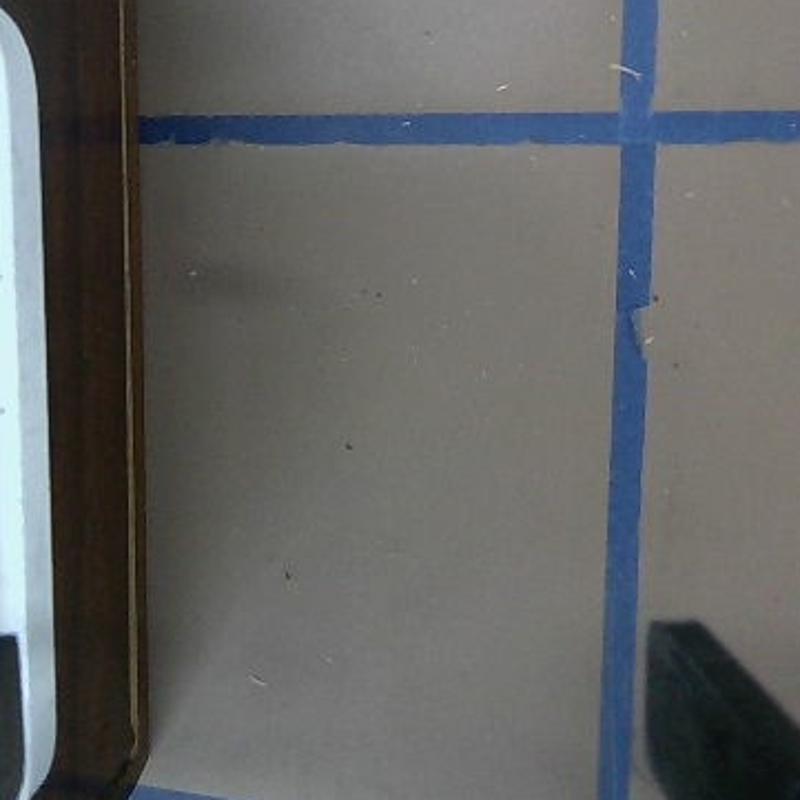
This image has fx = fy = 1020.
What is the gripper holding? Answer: The gripper doesn't appear to be holding anything.
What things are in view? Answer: Blue tape, greyish-brown surface, dark wooden edge, white rounded object, small debris, dark gripper tip
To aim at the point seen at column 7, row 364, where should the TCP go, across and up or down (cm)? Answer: 5.6 cm to the left / 4.0 cm up
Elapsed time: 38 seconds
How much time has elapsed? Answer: 38 seconds
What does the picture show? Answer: A flat greyish-brown surface is crossed by strips of blue tape and dotted with small debris, with a dark brown wooden edge and a white object on the left and a dark gripper tip at the lower right.
